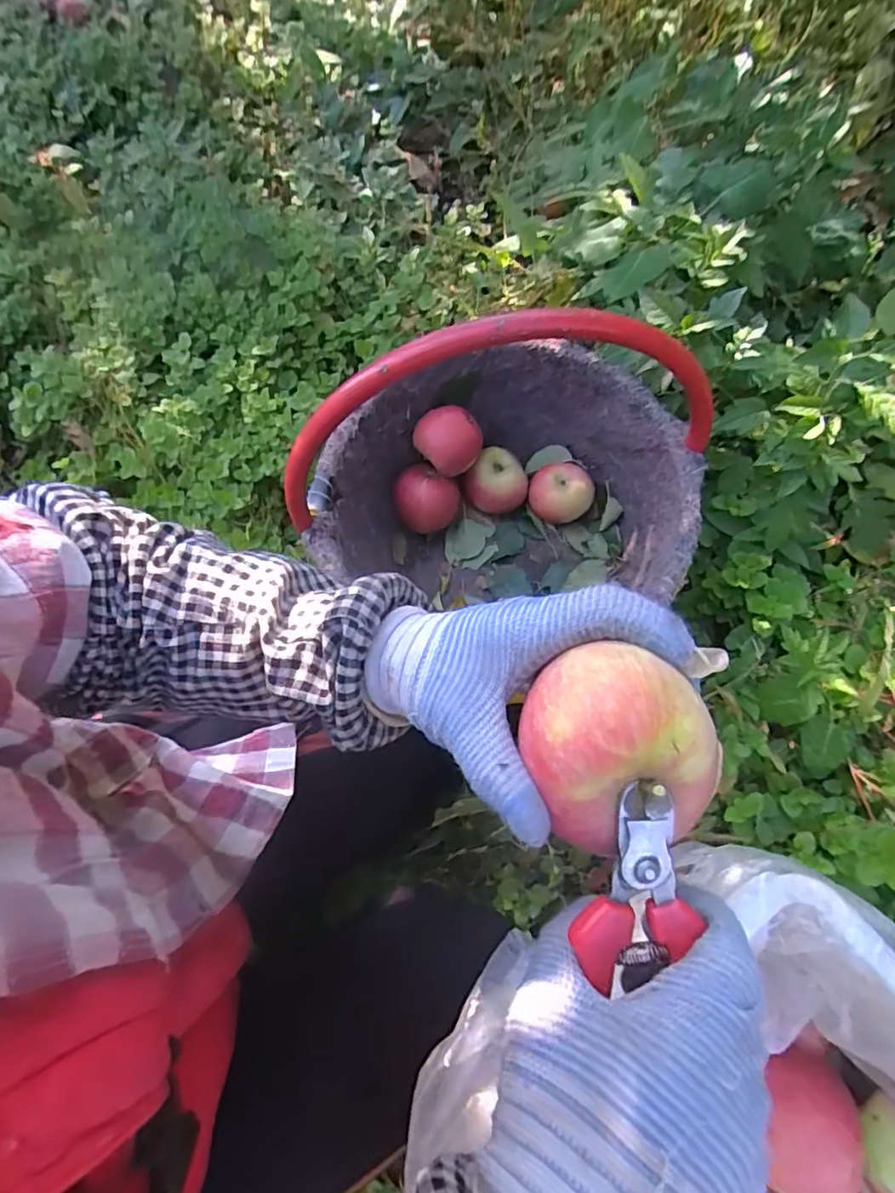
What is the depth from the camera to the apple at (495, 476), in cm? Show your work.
Opposite edges: (495, 446), (495, 515)
Real span across the view ≈ 8.7 cm
Span in pixels = 515 − 446 = 69 px
Focal length ≈ 580 px
Distance = focal length × real span ÷ span in pixels = 580 × 8.7 ÷ 69 = 73.1 cm
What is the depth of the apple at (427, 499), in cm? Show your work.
Opposite edges: (424, 463), (424, 535)
Real span across the view ≈ 9.1 cm
Span in pixels = 535 − 463 = 72 px
Distance = focal length × real span ÷ span in pixels = 580 × 9.1 ÷ 72 = 73.3 cm
